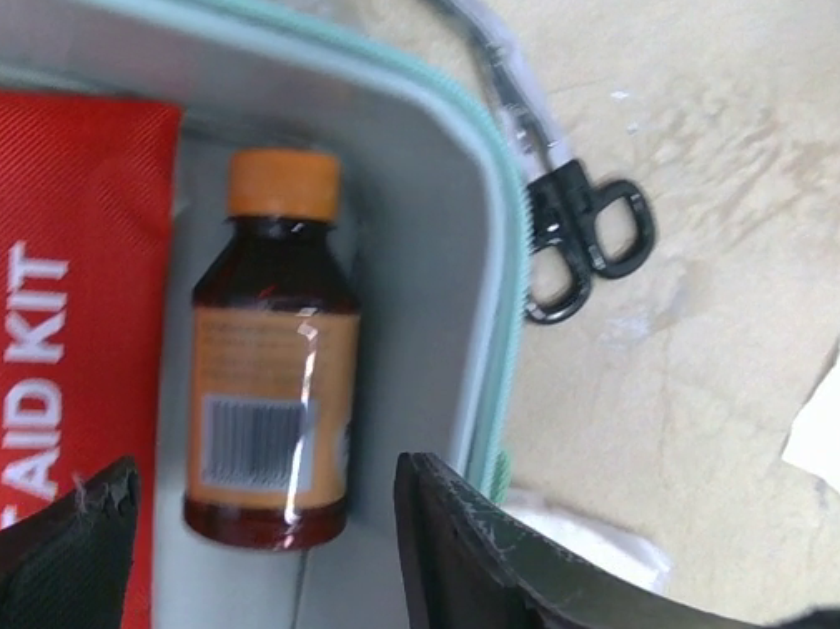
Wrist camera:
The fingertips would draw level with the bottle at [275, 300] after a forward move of 4.2 cm.
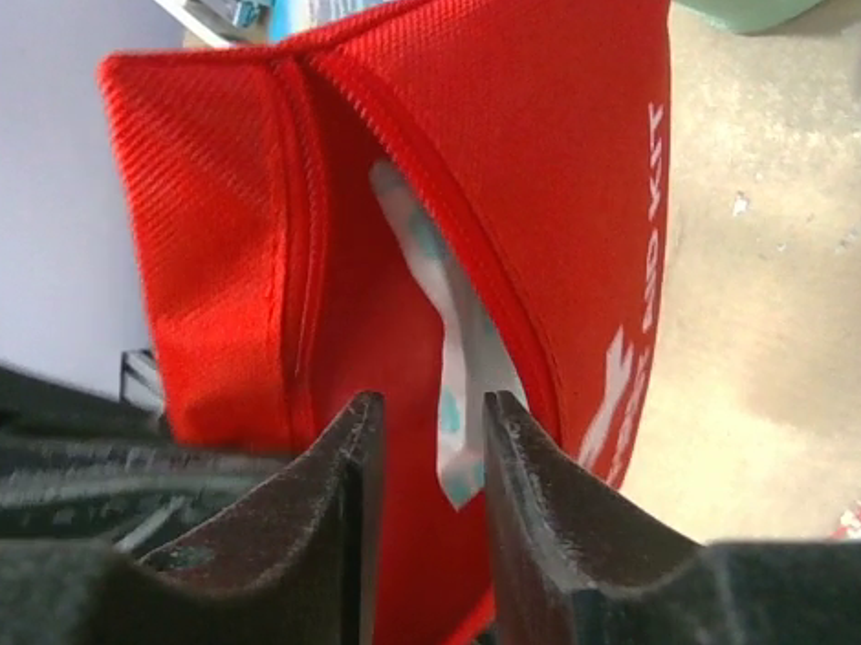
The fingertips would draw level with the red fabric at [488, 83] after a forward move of 2.9 cm.
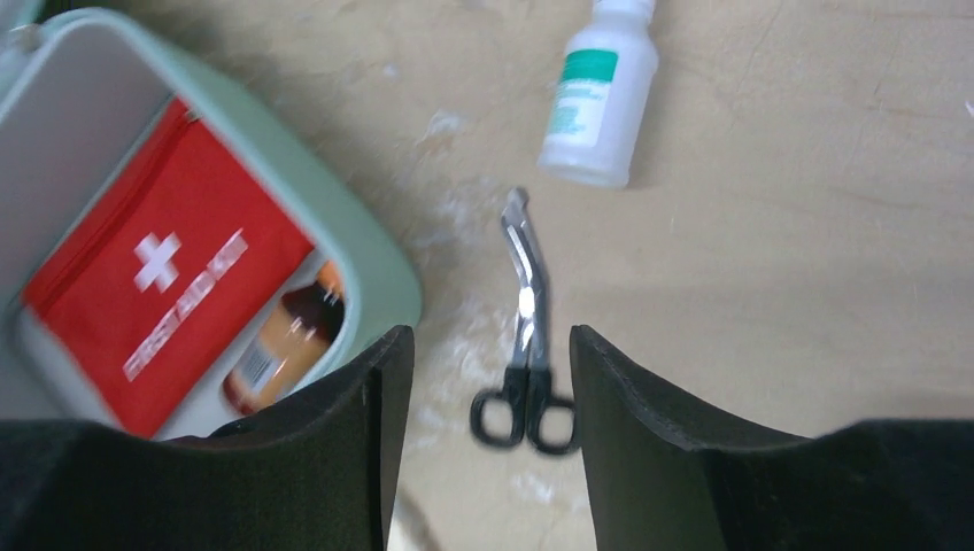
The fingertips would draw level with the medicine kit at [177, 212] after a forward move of 13.3 cm.
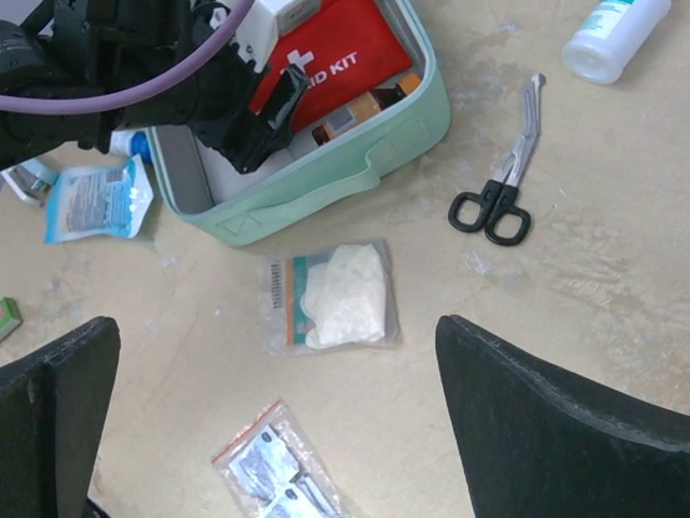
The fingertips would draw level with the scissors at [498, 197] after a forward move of 23.3 cm.
